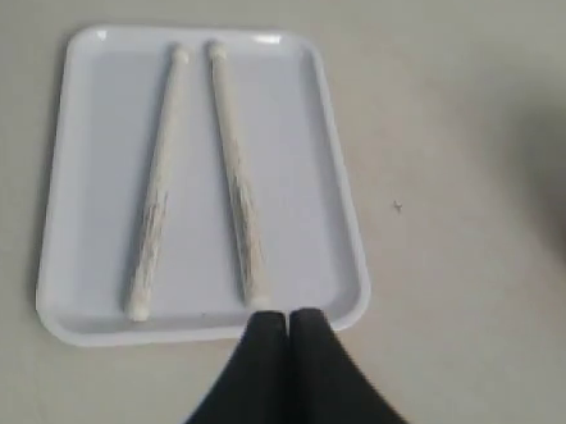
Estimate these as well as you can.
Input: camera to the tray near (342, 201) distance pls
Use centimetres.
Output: 43 cm
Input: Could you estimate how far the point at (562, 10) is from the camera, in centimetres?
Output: 60 cm
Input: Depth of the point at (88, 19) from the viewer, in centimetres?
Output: 50 cm
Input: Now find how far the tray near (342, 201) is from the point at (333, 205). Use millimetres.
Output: 7 mm
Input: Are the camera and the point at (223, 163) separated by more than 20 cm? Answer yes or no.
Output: Yes
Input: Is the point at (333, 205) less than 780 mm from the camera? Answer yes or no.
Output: Yes
